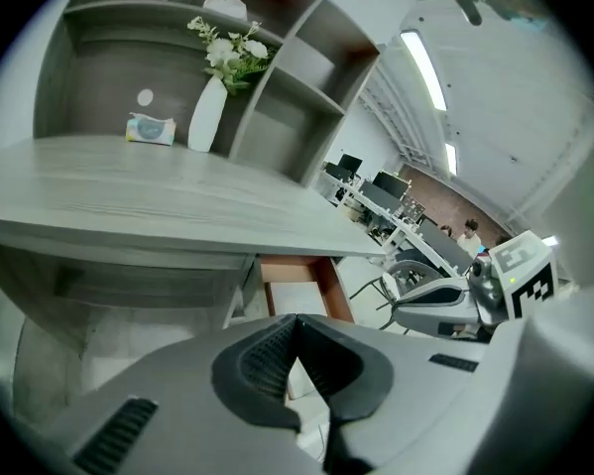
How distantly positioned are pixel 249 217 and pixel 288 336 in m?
0.128

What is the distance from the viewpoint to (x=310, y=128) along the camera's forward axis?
0.472m

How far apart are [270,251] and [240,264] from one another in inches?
3.18

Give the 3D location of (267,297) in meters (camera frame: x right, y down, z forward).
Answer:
(-0.052, 0.105, 0.246)

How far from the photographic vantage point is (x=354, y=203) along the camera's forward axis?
2.588m

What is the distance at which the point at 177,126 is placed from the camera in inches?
11.93

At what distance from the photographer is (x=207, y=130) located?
304 mm

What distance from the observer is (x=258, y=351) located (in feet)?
0.194

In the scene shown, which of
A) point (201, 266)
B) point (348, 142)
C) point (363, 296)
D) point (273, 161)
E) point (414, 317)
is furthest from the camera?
point (348, 142)

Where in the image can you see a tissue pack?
[150, 129]

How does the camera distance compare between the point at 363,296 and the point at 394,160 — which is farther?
the point at 394,160

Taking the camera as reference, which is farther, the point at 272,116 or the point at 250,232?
the point at 272,116

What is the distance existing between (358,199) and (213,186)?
2.607 m

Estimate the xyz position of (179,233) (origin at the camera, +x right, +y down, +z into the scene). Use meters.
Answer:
(-0.090, -0.004, 0.098)

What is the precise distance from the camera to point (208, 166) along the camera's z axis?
25.4 cm

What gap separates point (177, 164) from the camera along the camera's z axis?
0.652ft

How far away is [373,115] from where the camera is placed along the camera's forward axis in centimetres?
280.2

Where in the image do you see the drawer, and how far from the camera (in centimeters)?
[337,294], 29.7 centimeters

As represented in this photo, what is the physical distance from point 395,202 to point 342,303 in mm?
2192
